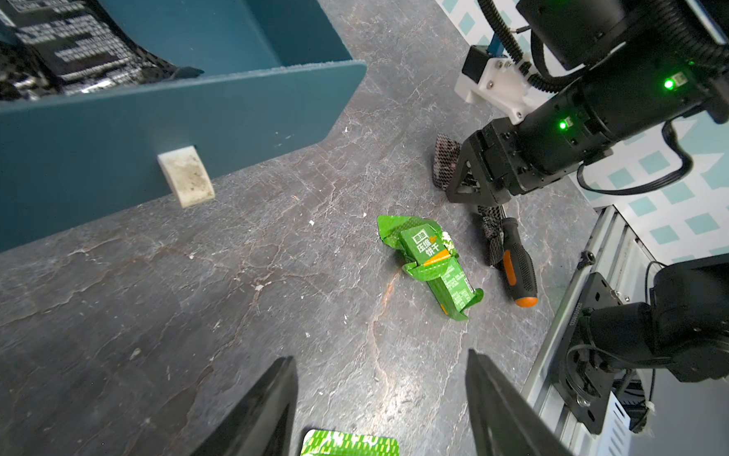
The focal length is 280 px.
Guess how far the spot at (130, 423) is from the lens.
15.5 centimetres

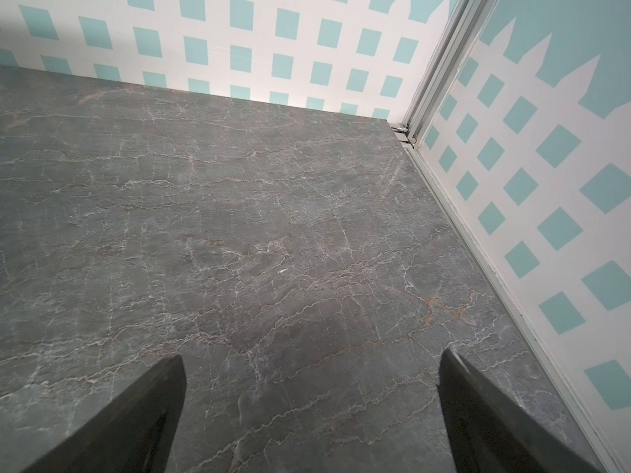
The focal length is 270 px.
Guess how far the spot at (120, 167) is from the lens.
24.6 centimetres

